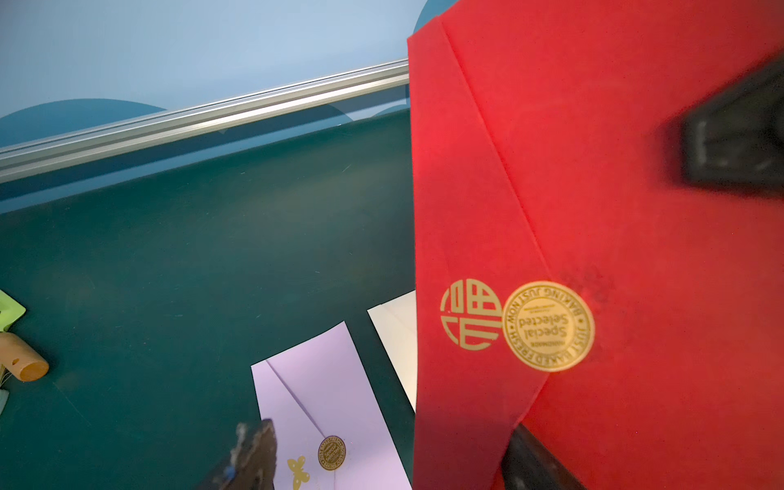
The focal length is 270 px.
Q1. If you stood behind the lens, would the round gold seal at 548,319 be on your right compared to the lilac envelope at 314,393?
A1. yes

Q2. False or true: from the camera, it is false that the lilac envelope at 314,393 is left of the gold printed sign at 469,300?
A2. false

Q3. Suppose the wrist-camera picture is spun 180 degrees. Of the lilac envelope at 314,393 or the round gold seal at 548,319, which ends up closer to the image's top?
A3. the lilac envelope

